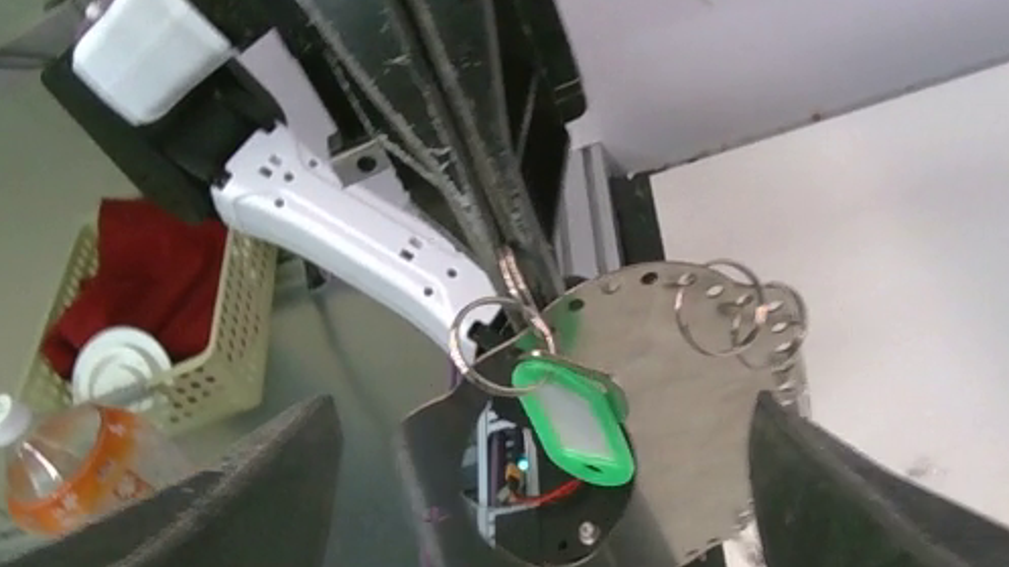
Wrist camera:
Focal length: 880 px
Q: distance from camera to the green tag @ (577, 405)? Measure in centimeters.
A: 18.9 cm.
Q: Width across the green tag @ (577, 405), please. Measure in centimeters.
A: 2.0 cm.
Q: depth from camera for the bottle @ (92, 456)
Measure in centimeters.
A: 58.6 cm.
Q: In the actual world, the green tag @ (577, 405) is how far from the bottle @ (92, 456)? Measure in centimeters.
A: 51.2 cm.
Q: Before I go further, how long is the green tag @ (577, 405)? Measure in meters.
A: 0.032 m.
